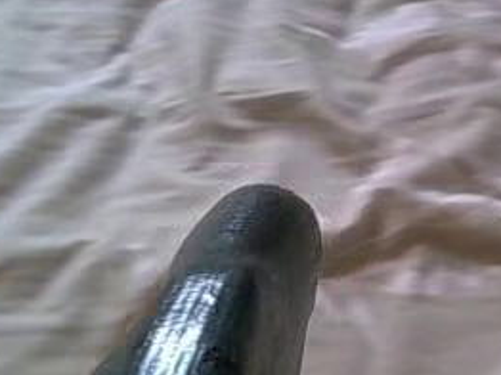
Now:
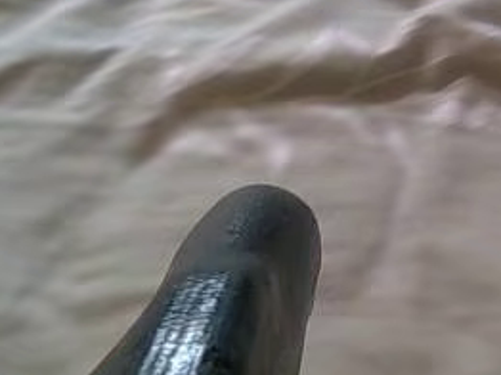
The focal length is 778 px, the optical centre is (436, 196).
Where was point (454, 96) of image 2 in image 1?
[411, 265]
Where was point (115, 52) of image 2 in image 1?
[83, 246]
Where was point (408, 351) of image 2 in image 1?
out of view
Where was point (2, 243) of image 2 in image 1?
out of view
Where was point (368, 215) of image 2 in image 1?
out of view
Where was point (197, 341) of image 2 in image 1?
on the gripper
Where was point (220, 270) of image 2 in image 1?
on the gripper
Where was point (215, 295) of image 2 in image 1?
on the gripper
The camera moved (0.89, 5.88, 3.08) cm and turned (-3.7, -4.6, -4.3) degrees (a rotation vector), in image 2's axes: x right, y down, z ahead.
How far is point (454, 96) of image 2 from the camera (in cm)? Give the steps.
Same point in image 1: (411, 265)
Lens distortion: small
Without the rotation = (411, 265) rotated by (3.7, 4.6, 4.3) degrees = (470, 215)
Parallax in y = 215 - 96 = 119 px
Pixels from centre = 215 - 196 = 19 px
Depth = (focal length * move down - pixels from centre * move ahead) / parallax = (778 * 5.88 - 19 * 3.08) / 119 = (4574.64 - 58.52) / 119 = 4516.12 / 119 = 38.0 cm
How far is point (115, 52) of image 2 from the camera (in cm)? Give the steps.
Same point in image 1: (83, 246)
Lens distortion: small
Without the rotation = (83, 246) rotated by (3.7, 4.6, 4.3) degrees = (155, 171)
Parallax in y = 171 - 52 = 119 px
Pixels from centre = 171 - 196 = -25 px
Depth = (focal length * move down - pixels from centre * move ahead) / parallax = (778 * 5.88 - (-25) * 3.08) / 119 = (4574.64 - (-77)) / 119 = 4651.64 / 119 = 39.1 cm
